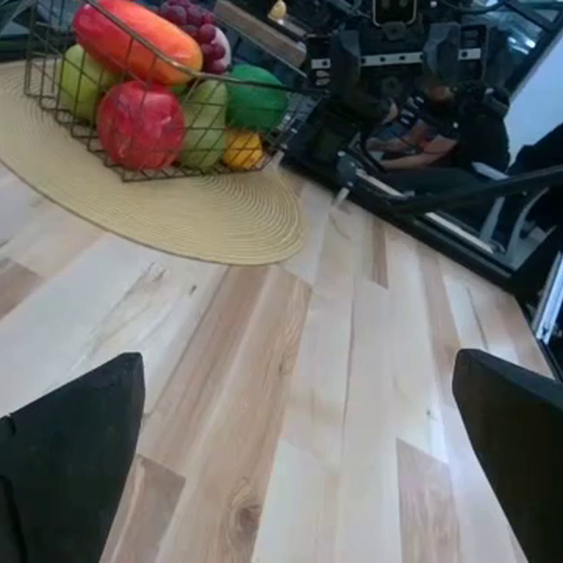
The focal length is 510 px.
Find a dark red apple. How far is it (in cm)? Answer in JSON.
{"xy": [139, 118], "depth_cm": 45.3}
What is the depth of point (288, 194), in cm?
64.2
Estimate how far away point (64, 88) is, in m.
0.505
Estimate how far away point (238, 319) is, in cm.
38.7
